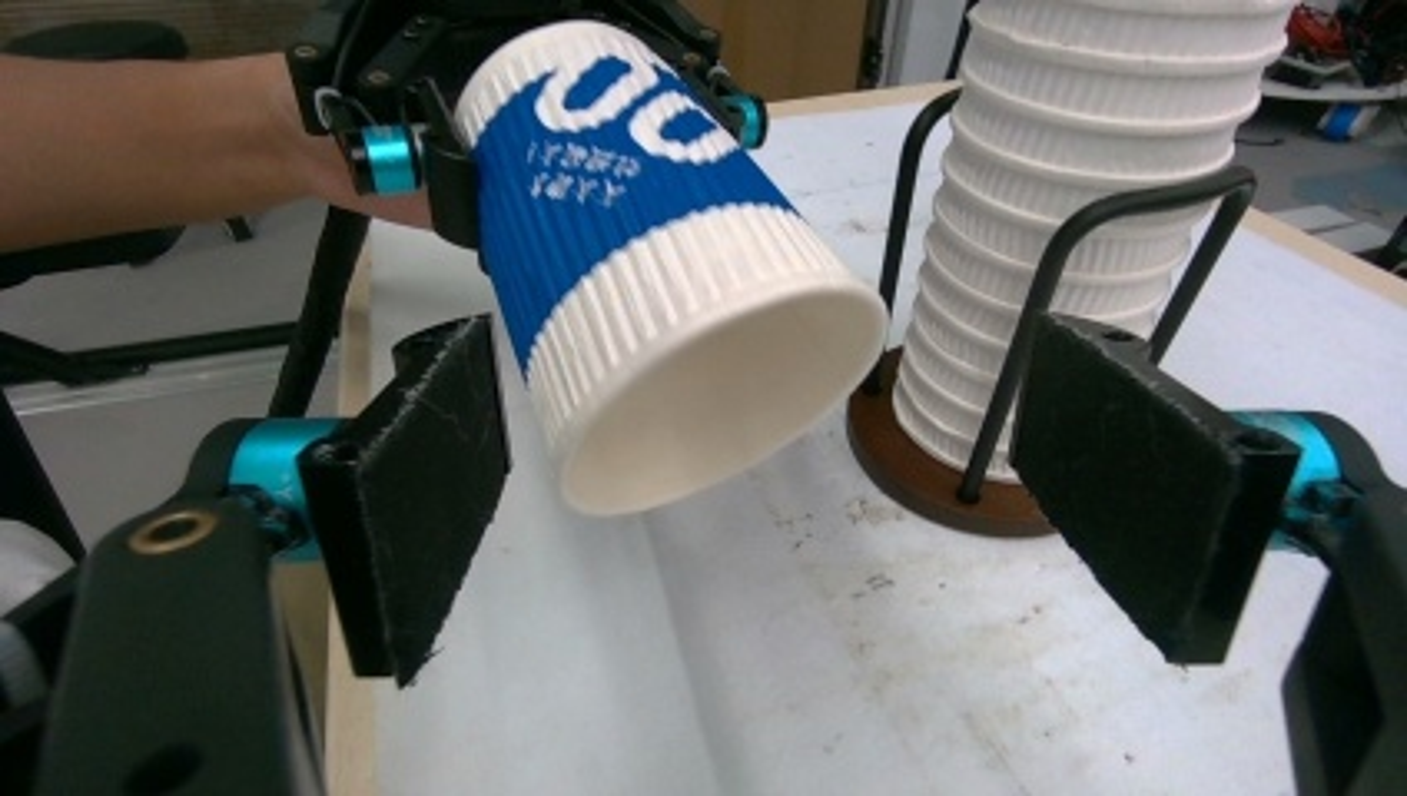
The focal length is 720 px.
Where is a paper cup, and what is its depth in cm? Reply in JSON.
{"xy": [695, 323], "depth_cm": 11.2}
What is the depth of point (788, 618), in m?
0.234
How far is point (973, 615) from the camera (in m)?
0.234
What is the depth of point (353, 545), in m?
0.070
